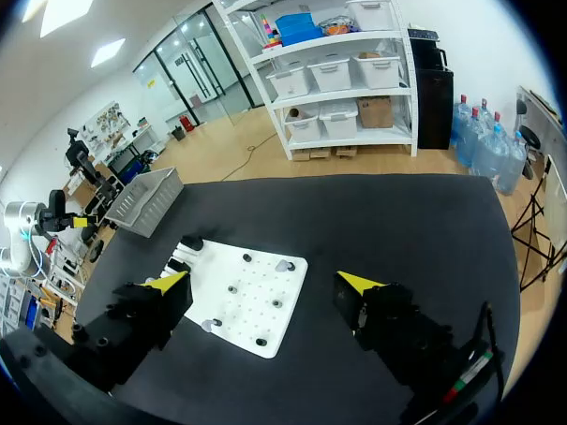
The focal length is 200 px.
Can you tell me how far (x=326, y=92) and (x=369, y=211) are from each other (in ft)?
4.112

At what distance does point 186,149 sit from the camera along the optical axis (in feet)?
10.272

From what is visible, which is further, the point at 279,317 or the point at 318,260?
the point at 318,260

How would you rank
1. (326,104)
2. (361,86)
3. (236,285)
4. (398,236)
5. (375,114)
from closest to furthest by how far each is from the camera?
(398,236) → (236,285) → (361,86) → (375,114) → (326,104)

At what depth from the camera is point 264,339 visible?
0.230m

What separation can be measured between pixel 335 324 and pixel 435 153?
1.735m

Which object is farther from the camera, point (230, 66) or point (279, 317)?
point (230, 66)

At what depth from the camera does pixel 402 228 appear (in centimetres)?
26.9

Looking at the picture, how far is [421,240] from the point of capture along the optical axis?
24.6 cm

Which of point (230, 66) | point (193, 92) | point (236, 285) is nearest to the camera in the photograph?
point (236, 285)

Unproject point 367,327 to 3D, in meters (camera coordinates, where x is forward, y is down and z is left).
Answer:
(0.067, 0.048, -0.036)

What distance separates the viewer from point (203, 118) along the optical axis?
3728mm

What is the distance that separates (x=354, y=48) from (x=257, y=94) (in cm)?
236.8

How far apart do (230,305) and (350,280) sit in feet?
0.808

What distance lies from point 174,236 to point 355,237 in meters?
0.413

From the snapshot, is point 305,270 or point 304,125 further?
point 304,125

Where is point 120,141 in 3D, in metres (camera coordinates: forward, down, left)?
(2.864, -1.451, 3.341)

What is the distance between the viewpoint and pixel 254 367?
0.679 feet

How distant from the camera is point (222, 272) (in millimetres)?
324

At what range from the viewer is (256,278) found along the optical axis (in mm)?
298

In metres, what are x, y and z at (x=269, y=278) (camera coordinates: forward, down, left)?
(0.291, 0.101, 0.020)

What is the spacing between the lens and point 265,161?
1.942 meters

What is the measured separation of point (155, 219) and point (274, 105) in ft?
4.193
